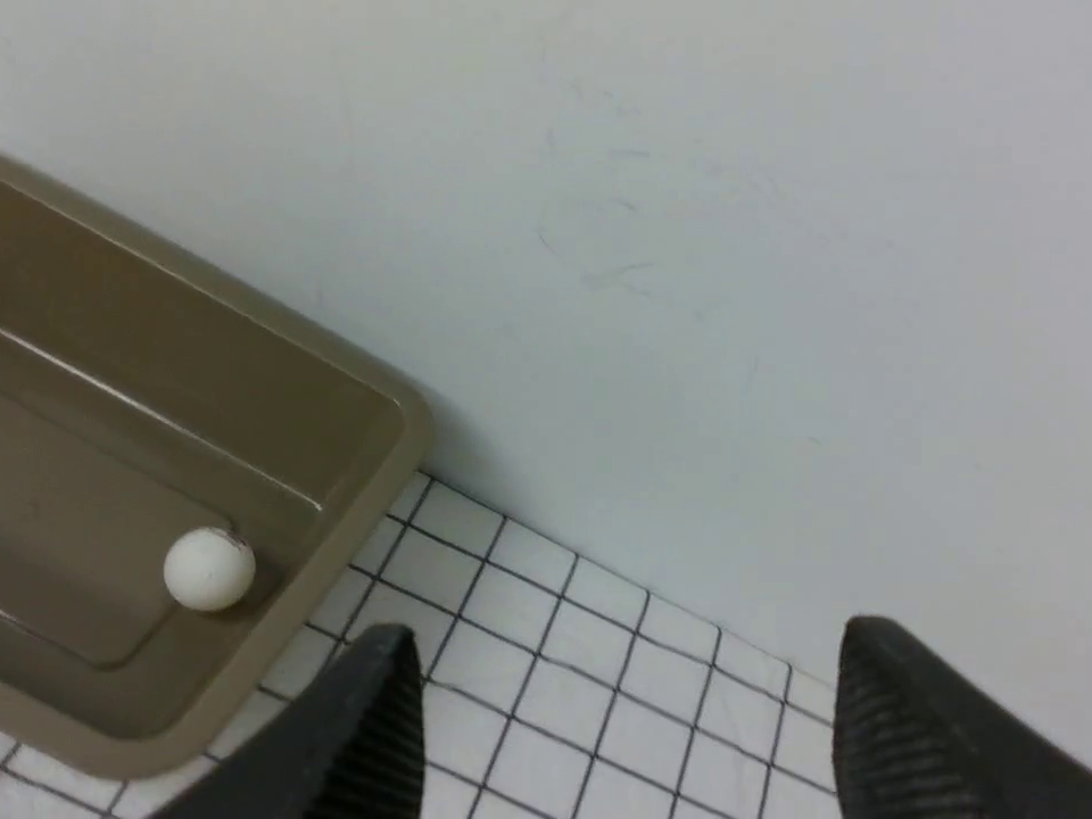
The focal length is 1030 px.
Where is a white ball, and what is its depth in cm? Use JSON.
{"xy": [208, 570], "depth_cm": 47.4}
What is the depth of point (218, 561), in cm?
47.6
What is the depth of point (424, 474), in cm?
59.5
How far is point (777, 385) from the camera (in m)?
0.47
